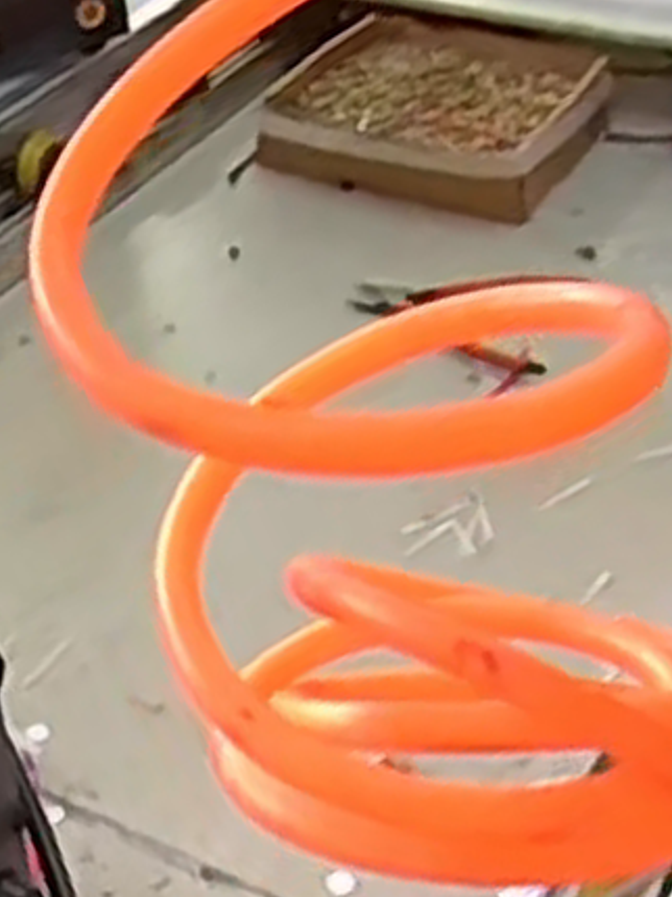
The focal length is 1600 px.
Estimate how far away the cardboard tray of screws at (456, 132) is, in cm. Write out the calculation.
Edge pixels: (280, 82), (593, 143)
Real size: about 24.1 cm
Apparent size = sqrt((593 - 280)^2 + (143 - 82)^2) = 319 px
Depth = focal length * real size / apparent size = 1600 * 24.1 / 319 = 120.9 cm
